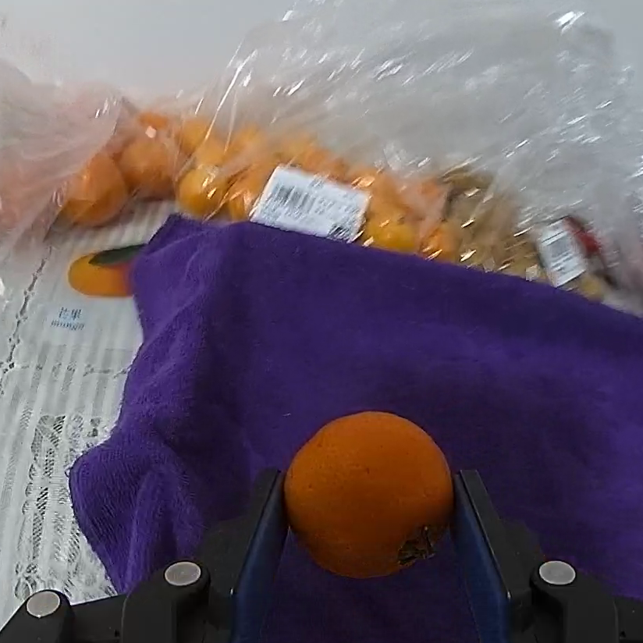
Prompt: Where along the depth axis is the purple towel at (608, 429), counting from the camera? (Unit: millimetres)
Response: 237

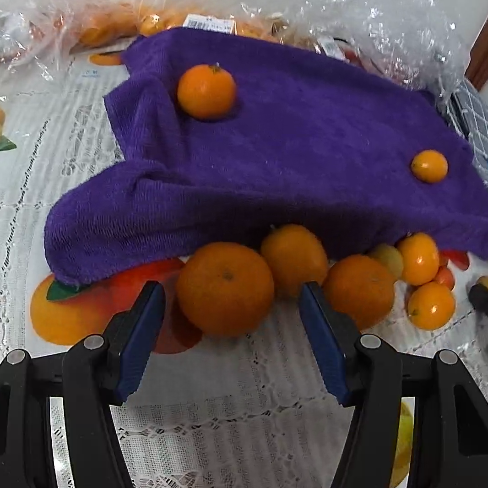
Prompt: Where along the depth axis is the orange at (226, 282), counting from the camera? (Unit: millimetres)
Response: 107

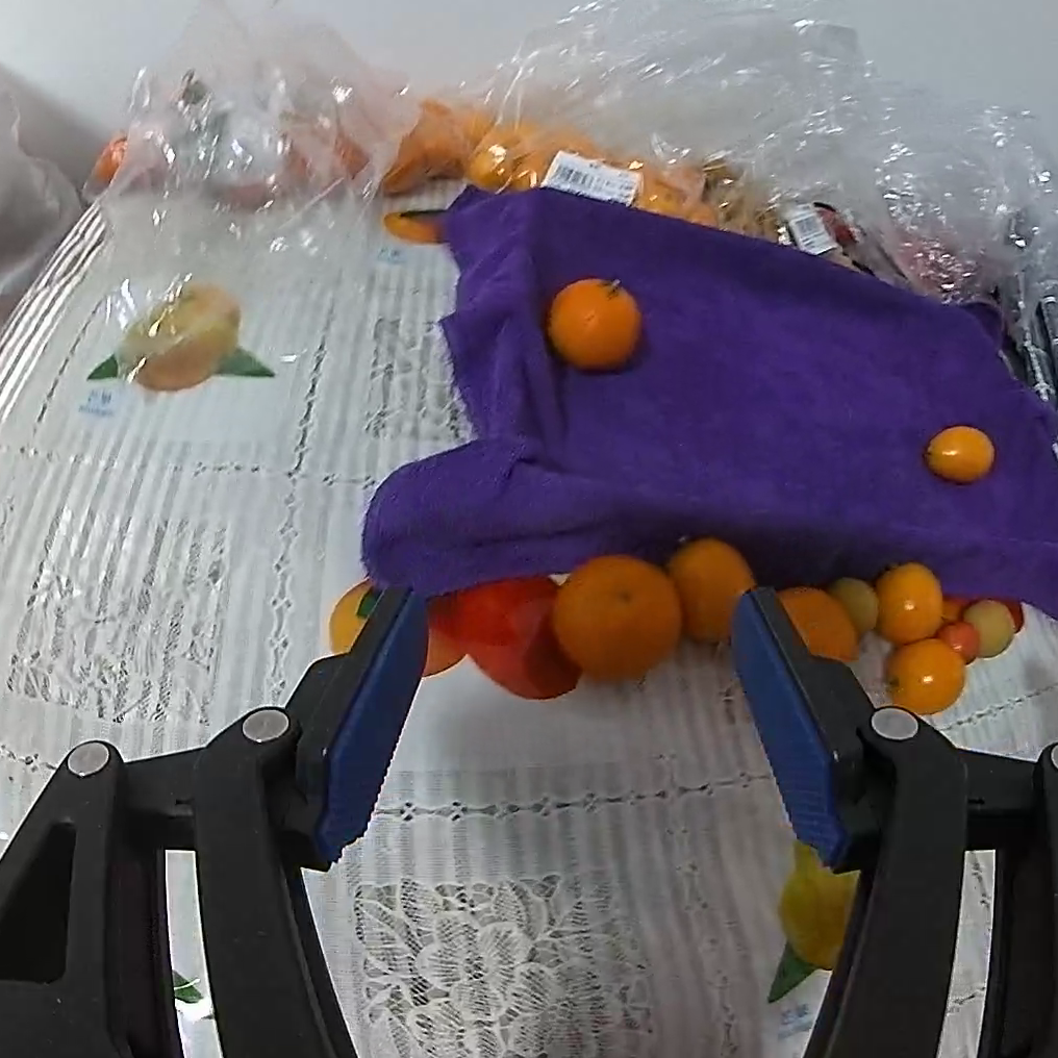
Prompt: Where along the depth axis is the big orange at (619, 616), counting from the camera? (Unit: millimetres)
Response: 191

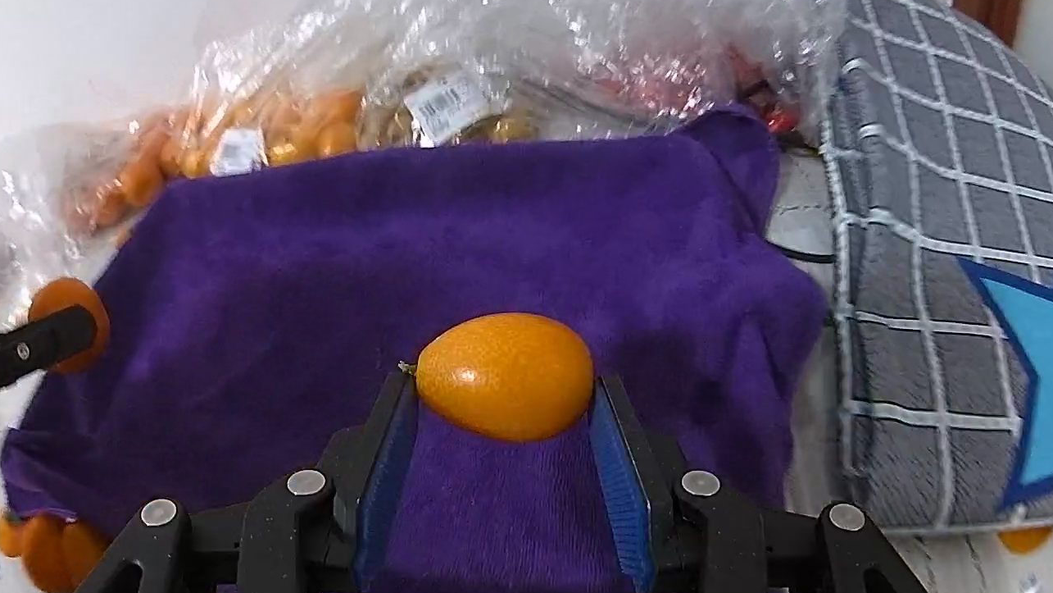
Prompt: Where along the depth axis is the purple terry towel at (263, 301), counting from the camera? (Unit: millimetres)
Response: 238

